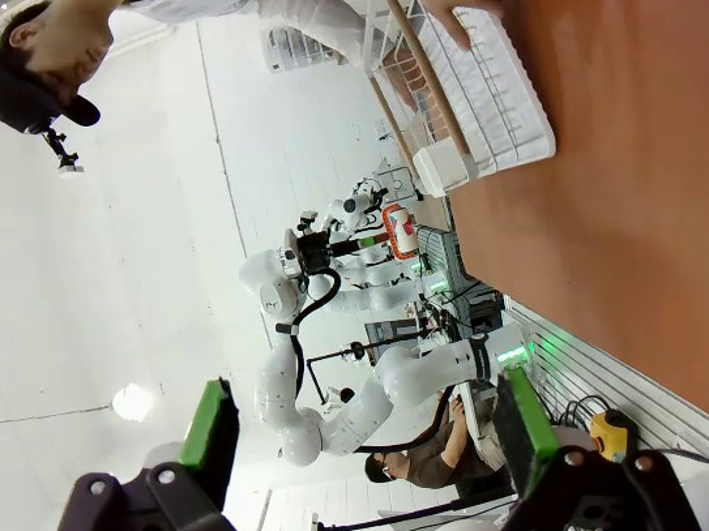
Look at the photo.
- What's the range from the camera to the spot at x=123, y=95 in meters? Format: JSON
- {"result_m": 3.42}
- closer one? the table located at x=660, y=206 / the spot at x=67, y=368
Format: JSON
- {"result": "table located at x=660, y=206"}
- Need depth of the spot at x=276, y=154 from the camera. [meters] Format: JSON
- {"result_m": 3.66}
